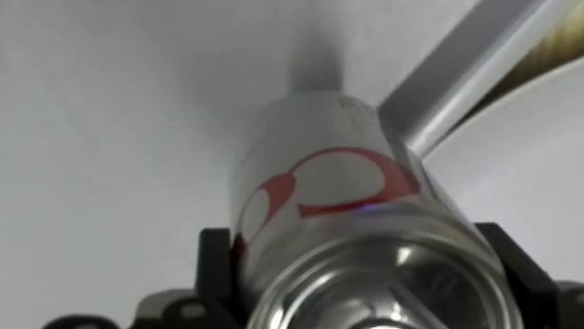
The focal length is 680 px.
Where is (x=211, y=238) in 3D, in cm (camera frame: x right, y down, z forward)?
(-2.0, 1.8, 16.3)

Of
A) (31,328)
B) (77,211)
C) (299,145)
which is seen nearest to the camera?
(299,145)

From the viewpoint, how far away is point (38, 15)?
23.4cm

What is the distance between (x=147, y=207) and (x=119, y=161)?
0.022m

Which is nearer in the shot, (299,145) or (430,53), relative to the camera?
(299,145)

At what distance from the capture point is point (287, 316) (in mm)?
136

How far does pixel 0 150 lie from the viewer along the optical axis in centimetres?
25.2

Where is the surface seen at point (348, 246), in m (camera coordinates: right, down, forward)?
(0.011, 0.016, 0.135)

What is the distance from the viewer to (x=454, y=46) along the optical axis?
25.0cm

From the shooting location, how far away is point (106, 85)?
0.246 meters

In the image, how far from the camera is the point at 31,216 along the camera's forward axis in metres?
0.265

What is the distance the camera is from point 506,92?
265 millimetres

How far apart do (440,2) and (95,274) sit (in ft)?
0.564

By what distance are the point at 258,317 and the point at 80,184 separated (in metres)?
0.149

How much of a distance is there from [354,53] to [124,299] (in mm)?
140

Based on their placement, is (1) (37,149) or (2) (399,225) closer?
(2) (399,225)

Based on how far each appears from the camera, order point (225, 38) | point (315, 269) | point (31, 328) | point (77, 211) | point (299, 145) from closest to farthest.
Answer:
point (315, 269), point (299, 145), point (225, 38), point (77, 211), point (31, 328)

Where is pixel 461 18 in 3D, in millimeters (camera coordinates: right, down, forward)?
(59, -51, 250)

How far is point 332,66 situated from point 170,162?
71mm

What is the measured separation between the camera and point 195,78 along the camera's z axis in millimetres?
249

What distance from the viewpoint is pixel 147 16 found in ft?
0.780

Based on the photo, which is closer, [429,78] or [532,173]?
[429,78]

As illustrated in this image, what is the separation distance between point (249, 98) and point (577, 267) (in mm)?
160
